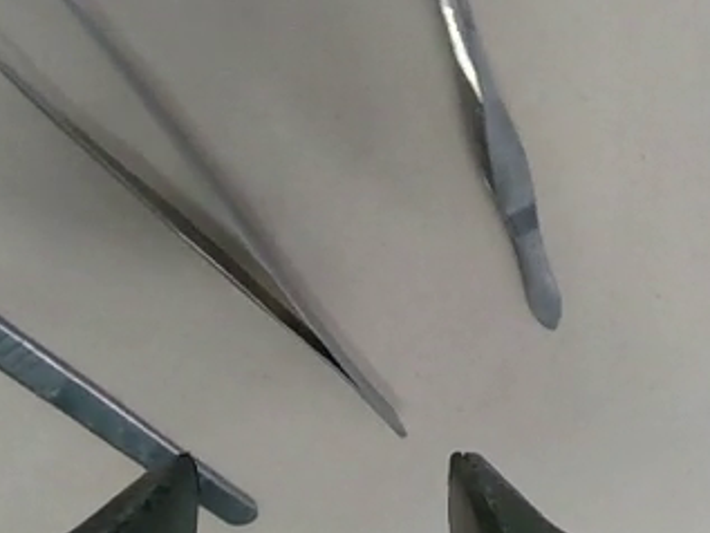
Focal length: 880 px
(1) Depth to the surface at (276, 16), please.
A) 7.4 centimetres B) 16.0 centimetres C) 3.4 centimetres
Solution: B)
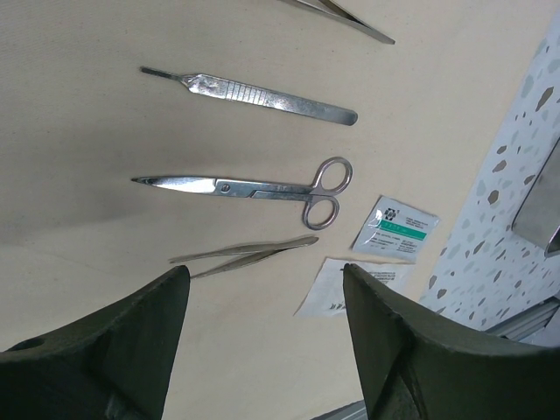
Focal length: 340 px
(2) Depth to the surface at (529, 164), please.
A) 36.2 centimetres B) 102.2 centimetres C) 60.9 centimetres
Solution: A)
